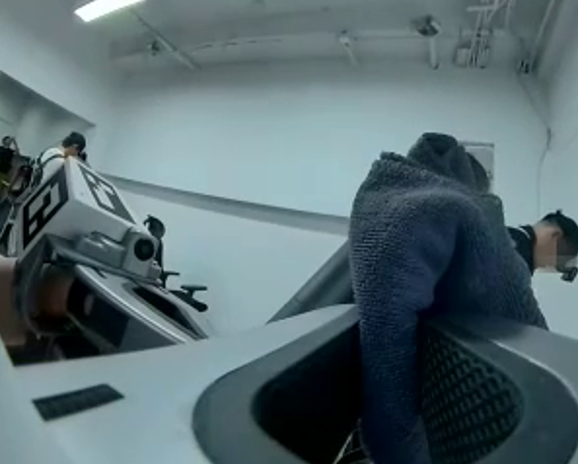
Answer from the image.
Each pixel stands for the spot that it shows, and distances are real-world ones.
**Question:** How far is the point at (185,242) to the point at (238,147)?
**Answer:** 121.6 centimeters

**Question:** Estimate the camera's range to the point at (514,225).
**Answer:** 182.3 centimeters

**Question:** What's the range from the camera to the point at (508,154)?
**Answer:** 185.6 centimeters

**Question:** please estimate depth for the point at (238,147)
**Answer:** 316.3 centimeters

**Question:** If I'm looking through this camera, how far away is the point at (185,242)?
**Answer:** 346.7 centimeters

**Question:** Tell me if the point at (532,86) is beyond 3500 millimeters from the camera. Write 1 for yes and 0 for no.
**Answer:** 0

